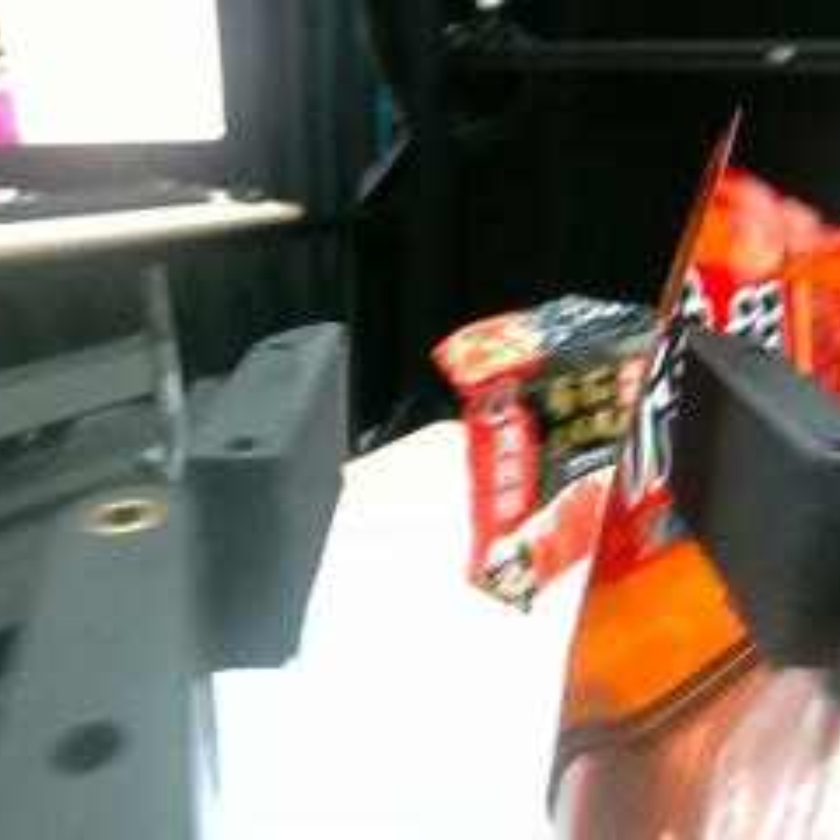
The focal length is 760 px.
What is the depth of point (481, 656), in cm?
46.9
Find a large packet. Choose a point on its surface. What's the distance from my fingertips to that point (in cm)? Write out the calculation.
Where the fingertips would meet: pixel (495, 388), depth: about 10.8 cm
Large packet: pixel (540, 362), depth: about 41.3 cm
Forward = object depth - fingertip depth = 41.3 - 10.8 = 30.5 cm
Right of the fingertips: about 3.8 cm
Down from the fingertips: about -2.7 cm
Total distance = sqrt(forward^2 + right^2 + down^2) = sqrt(30.5^2 + 3.8^2 + (-2.7)^2) = 30.9 cm
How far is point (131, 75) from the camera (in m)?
1.69
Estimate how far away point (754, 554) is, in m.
0.09
